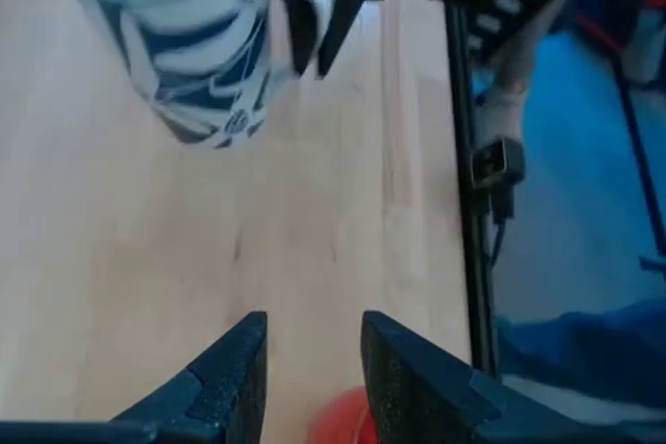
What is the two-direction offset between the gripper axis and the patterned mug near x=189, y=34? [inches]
1.7 inches left / 2.9 inches up
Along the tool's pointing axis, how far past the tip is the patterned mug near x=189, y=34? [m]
about 0.108 meters
